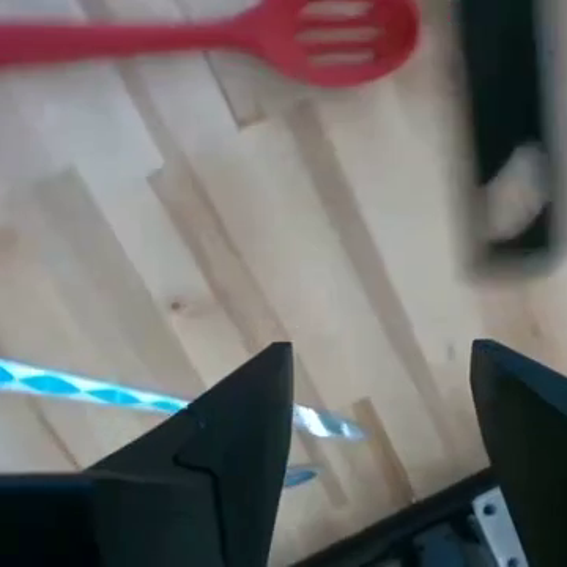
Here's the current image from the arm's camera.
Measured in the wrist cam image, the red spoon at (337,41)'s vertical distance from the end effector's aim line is 0.078 m up.
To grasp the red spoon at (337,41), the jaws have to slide left.
